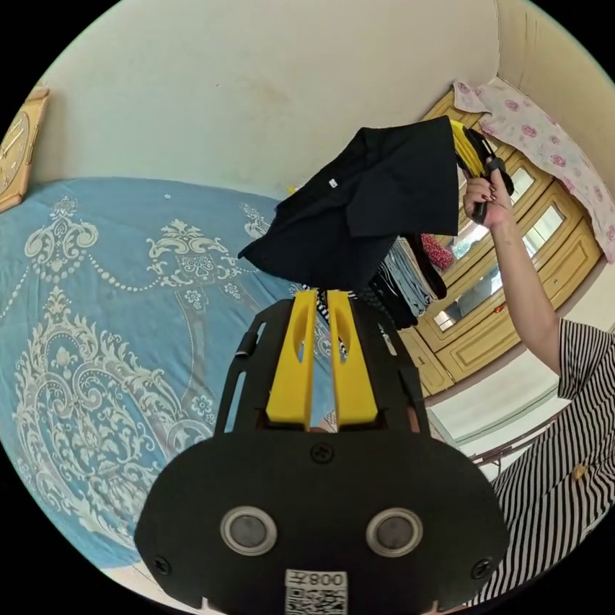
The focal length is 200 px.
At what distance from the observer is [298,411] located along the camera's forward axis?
0.06 m

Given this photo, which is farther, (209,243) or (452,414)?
(452,414)

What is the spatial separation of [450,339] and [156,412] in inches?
65.58

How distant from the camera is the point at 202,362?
35.4 centimetres

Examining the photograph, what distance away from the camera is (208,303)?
17.26 inches

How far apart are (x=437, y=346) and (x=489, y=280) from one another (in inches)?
25.17

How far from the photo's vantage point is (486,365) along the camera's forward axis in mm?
1113

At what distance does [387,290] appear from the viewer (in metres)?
0.79

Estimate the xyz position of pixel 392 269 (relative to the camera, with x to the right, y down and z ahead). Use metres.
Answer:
(0.343, -0.154, 0.764)

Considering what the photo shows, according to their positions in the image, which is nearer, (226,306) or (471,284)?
(226,306)

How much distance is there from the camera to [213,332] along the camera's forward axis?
1.332 ft

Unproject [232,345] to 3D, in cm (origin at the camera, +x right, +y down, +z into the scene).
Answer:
(-16.0, 8.1, 41.3)

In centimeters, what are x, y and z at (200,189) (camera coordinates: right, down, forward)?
(-44.5, -47.0, 67.5)

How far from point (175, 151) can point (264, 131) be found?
380mm

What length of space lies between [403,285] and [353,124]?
0.96 m

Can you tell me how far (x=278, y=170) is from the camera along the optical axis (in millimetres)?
890

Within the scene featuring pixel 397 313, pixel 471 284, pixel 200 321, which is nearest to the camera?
pixel 200 321

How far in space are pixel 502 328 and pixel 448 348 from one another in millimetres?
453

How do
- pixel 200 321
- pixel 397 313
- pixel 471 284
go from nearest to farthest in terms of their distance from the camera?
pixel 200 321 < pixel 397 313 < pixel 471 284

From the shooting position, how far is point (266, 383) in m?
0.07

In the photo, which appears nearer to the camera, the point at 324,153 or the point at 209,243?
the point at 209,243

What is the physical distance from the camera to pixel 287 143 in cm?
77.4
